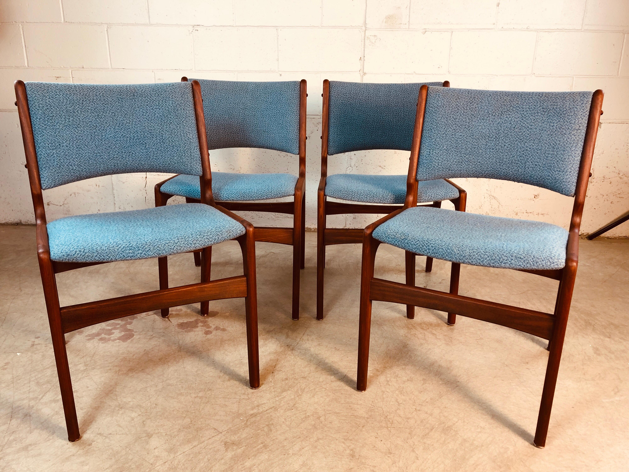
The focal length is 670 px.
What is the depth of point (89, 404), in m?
1.745
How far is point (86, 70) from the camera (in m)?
3.044
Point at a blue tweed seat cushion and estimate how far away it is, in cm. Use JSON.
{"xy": [477, 238], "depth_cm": 161.4}
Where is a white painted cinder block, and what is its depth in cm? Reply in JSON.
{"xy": [578, 53], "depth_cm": 293.4}
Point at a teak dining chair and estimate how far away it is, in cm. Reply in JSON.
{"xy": [136, 234], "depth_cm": 162.2}
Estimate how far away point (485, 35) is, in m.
2.930
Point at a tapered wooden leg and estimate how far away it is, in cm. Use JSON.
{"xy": [59, 349], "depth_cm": 158.7}
